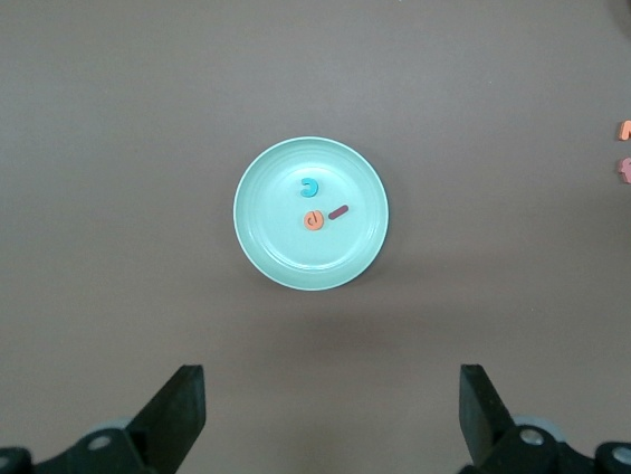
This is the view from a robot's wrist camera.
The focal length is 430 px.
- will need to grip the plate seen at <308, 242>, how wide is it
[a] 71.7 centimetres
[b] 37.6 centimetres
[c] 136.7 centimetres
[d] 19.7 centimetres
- d
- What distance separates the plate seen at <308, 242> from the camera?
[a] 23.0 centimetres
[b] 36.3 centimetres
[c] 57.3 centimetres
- c
